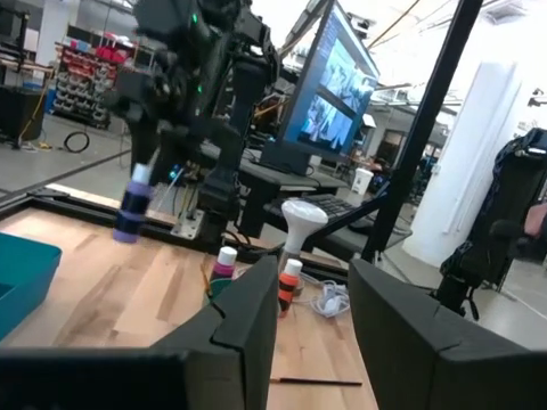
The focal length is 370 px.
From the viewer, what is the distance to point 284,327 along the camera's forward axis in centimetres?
60.3

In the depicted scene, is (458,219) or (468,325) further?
(458,219)

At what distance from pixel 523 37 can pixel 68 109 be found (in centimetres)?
556.1

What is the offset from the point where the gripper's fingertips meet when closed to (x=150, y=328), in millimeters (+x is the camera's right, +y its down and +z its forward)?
(-180, 150, 398)

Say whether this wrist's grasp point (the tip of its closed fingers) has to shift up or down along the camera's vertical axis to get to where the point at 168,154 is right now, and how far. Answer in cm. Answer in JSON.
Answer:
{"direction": "up", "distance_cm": 8.1}

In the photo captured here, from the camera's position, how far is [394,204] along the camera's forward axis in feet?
2.720

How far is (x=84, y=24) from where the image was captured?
15.796 ft

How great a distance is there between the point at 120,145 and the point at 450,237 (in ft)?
13.940

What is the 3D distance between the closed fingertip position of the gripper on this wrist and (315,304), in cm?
62.5

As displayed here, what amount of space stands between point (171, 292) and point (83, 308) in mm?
138

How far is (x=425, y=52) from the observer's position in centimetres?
497.0

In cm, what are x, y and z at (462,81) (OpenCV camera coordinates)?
(218.1, -142.9, 421.3)

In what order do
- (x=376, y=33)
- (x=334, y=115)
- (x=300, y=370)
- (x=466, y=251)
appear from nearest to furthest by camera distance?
(x=300, y=370) → (x=466, y=251) → (x=334, y=115) → (x=376, y=33)

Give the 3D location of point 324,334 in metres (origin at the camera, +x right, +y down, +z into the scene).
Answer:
(0.085, 0.217, 0.614)

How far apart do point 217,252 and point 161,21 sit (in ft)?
1.675

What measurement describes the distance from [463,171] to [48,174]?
3.977m

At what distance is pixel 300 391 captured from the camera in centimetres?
47.0

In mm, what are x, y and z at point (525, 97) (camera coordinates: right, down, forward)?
(2538, -1082, 3638)

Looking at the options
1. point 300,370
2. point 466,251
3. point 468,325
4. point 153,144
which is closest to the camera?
point 468,325

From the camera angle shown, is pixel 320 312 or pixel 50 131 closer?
pixel 320 312

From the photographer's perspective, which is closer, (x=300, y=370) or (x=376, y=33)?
(x=300, y=370)

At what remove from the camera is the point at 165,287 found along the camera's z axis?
24.29 inches

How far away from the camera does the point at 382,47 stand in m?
5.203

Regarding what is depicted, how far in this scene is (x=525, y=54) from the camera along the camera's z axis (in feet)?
12.469

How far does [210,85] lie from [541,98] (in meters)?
4.817

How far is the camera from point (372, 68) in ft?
4.912

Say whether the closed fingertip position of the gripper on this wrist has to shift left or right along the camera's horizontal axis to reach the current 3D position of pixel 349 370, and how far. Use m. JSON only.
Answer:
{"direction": "right", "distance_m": 0.101}
